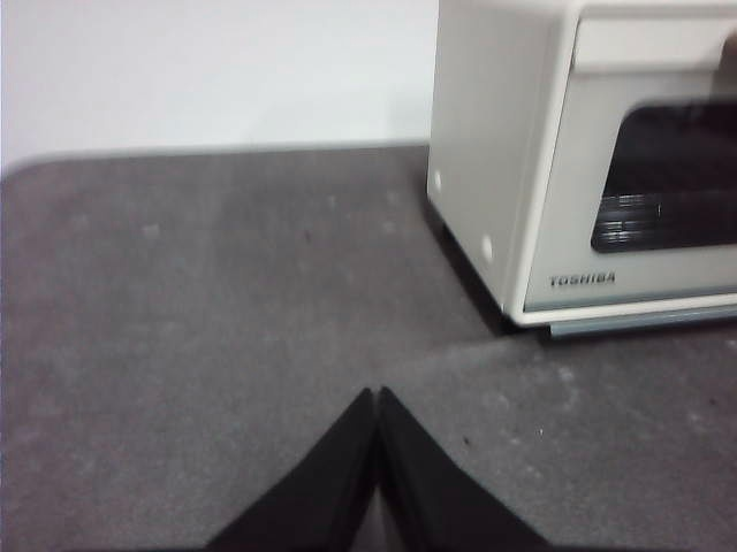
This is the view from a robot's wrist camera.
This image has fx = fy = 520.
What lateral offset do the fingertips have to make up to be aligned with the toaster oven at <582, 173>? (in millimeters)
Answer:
104 right
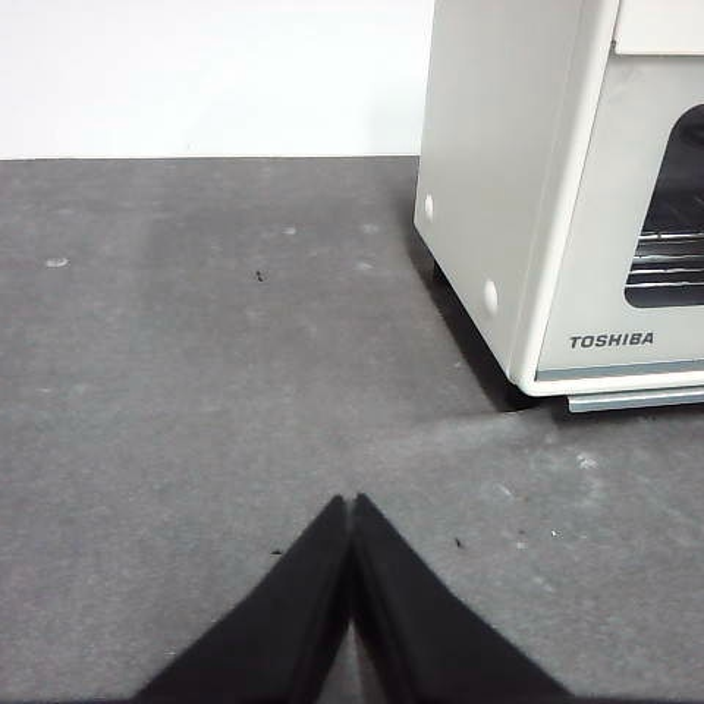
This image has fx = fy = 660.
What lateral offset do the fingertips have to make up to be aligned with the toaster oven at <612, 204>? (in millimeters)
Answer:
102 right
